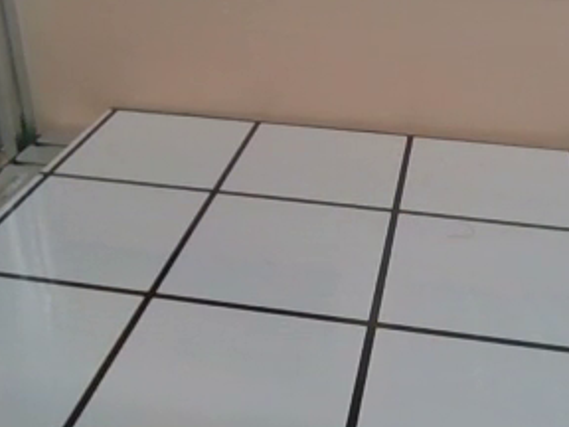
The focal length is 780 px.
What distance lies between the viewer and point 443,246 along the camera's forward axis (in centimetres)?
38.7

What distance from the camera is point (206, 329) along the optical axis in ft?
1.078

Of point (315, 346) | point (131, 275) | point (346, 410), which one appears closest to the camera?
point (346, 410)

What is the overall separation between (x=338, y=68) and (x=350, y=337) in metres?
0.223

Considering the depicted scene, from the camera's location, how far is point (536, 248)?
1.262 feet

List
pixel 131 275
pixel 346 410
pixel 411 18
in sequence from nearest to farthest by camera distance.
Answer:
1. pixel 346 410
2. pixel 131 275
3. pixel 411 18

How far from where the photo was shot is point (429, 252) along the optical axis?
38.2 cm

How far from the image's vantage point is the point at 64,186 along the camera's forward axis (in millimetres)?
441

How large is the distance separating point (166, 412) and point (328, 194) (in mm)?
183

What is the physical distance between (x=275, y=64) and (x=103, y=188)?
0.458ft

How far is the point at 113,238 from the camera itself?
394mm

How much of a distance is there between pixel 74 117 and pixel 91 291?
230 mm

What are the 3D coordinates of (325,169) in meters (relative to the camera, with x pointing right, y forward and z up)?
(0.024, 0.461, 0.026)

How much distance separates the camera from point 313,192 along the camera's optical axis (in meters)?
0.436

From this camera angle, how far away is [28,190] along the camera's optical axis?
43.9 cm

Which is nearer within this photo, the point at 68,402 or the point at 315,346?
the point at 68,402

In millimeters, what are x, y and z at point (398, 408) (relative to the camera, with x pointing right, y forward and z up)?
(42, 287, -73)

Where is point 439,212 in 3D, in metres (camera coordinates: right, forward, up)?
(0.083, 0.415, 0.000)

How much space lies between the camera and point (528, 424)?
0.916ft

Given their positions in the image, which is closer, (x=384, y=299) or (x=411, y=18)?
(x=384, y=299)

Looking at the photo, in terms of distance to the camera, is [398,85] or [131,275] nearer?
[131,275]

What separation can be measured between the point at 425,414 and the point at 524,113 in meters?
0.261

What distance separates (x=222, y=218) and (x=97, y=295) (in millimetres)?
87
